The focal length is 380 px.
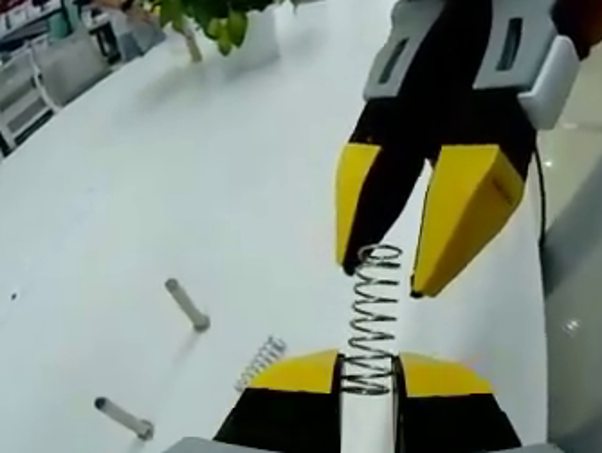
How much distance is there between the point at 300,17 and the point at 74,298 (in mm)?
1047

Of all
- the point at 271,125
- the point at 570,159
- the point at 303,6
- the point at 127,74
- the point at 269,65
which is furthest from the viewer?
the point at 570,159

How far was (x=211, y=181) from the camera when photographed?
47.4 cm

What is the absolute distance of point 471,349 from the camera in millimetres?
242

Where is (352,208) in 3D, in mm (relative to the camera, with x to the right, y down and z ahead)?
(18, -6, 132)

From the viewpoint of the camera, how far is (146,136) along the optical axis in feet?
2.083

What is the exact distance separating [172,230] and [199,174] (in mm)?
103

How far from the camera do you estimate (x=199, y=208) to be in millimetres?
439

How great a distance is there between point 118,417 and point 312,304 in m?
0.181

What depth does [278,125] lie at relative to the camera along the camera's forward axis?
0.544m

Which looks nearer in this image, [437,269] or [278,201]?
[437,269]

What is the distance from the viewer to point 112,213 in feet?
1.570

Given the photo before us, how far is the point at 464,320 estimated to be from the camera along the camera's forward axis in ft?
0.855

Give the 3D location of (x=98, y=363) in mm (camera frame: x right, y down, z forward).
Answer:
(-195, 131, 308)

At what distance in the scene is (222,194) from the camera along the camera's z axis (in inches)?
17.69

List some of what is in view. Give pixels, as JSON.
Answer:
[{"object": "thin silver coil spring", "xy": [370, 313]}]

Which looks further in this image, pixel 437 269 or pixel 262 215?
pixel 262 215

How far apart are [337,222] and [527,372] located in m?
0.189
